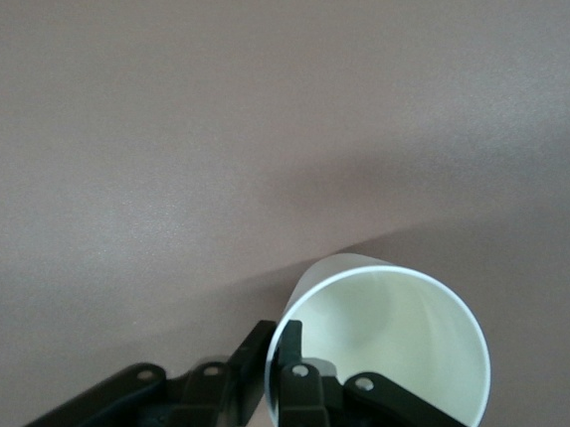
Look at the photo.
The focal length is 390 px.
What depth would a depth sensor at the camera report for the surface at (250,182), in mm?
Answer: 222 mm.
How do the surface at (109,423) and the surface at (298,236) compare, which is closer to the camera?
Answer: The surface at (109,423).
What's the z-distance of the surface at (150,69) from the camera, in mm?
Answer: 221 mm.
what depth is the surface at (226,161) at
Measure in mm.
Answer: 222 mm.
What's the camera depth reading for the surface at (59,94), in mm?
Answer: 223 mm.
